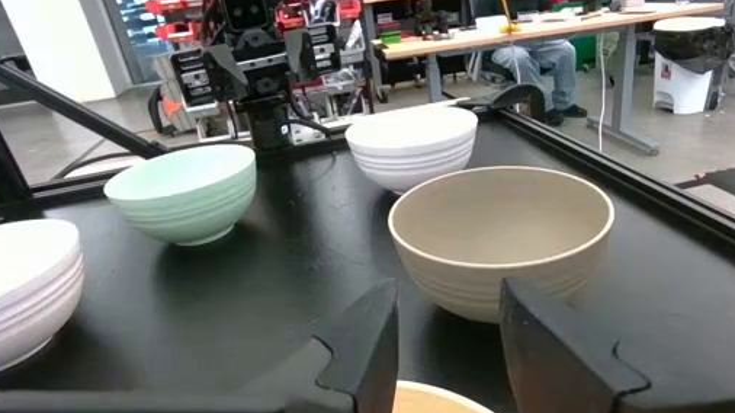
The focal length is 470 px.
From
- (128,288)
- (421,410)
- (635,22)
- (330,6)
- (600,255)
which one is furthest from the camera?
(635,22)

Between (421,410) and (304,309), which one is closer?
(421,410)

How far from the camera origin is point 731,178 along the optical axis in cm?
230.5

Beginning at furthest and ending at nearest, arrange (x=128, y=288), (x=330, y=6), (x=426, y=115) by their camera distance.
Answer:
(x=330, y=6), (x=426, y=115), (x=128, y=288)

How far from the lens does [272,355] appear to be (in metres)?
0.338

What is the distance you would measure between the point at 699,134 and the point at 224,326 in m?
3.430

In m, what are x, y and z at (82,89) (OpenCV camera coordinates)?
(-2.834, -1.162, 4.904)

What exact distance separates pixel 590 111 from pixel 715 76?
865 millimetres

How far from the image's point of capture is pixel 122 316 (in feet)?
1.358

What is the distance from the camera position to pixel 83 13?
15.384ft

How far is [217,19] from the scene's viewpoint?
2.052ft

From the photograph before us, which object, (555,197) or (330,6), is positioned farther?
(330,6)

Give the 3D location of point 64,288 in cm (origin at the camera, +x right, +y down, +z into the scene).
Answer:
(-22.5, 6.2, 36.5)

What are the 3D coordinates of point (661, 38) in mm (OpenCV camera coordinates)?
(2030, -1159, 3100)

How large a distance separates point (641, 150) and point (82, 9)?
5015 millimetres

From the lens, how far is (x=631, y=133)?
306.4 centimetres

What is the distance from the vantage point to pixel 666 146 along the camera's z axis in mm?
2816

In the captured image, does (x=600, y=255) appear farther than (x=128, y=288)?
No

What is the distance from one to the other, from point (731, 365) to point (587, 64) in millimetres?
3978

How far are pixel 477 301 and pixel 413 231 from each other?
91 millimetres

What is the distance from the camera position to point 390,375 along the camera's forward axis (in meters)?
0.085

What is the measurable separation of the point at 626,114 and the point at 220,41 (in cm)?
324.7

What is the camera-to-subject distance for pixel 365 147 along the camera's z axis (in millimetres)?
498
